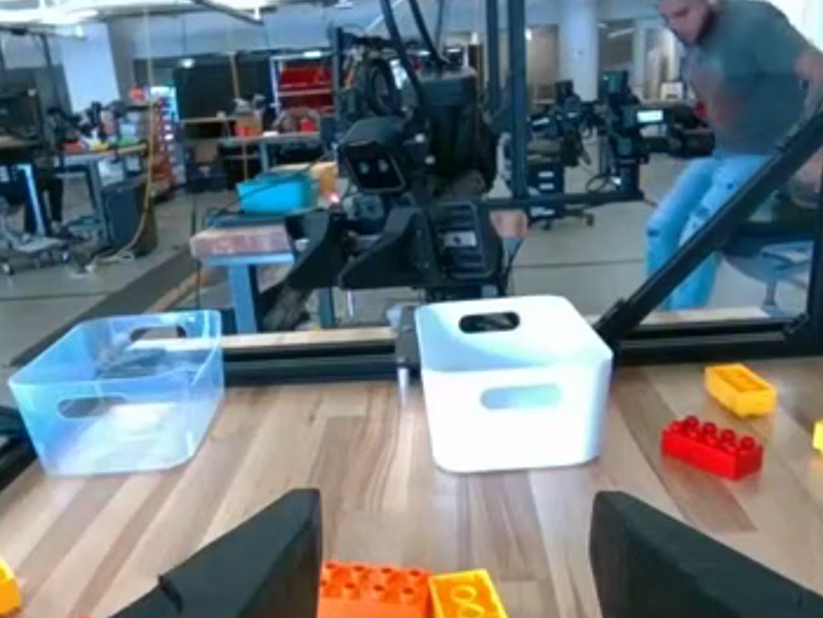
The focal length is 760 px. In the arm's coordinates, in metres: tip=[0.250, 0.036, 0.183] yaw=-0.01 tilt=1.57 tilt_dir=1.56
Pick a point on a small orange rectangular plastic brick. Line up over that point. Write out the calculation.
Small orange rectangular plastic brick: pixel (377, 598)
Going straight down, the gripper lands: below the image
Offset right in the image ≈ -0.040 m
Offset up in the image ≈ 0.248 m
Image right, in the arm's axes = (cos(yaw), sin(yaw)) = (cos(-0.01), sin(-0.01)) = (1.000, -0.010)
Image up, in the arm's axes = (-sin(yaw), cos(yaw)) = (0.010, 1.000)
Move = offset right · image right + offset up · image up = -0.040 · (1.000, -0.010) + 0.248 · (0.010, 1.000) = (-0.038, 0.248) m
Goal = tip + move = (0.250, 0.036) + (-0.038, 0.248) = (0.212, 0.284) m
Length of the move = √((-0.038)² + 0.248²) = 0.251 m
Already lined up (within 0.02 m)? 0.251 ≥ 0.02, so no
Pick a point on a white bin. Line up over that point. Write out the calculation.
White bin: pixel (513, 381)
Going straight down, the gripper lands: below the image
Offset right in the image ≈ 0.056 m
Offset up in the image ≈ 0.413 m
Image right, in the arm's axes = (cos(yaw), sin(yaw)) = (cos(-0.01), sin(-0.01)) = (1.000, -0.010)
Image up, in the arm's axes = (-sin(yaw), cos(yaw)) = (0.010, 1.000)
Move = offset right · image right + offset up · image up = 0.056 · (1.000, -0.010) + 0.413 · (0.010, 1.000) = (0.060, 0.412) m
Goal = tip + move = (0.250, 0.036) + (0.060, 0.412) = (0.310, 0.448) m
Length of the move = √(0.060² + 0.412²) = 0.416 m
Already lined up (within 0.02 m)? 0.416 ≥ 0.02, so no
